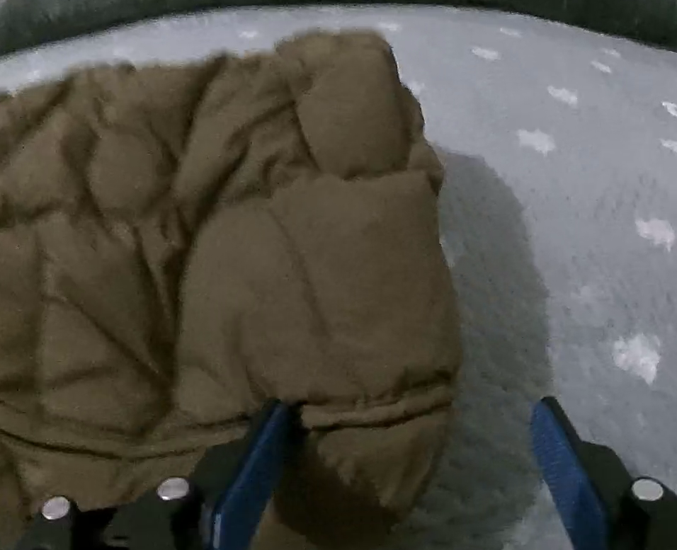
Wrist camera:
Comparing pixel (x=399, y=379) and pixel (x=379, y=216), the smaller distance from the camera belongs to pixel (x=399, y=379).
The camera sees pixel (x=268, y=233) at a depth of 151 mm.
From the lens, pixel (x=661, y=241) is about 268 mm away.
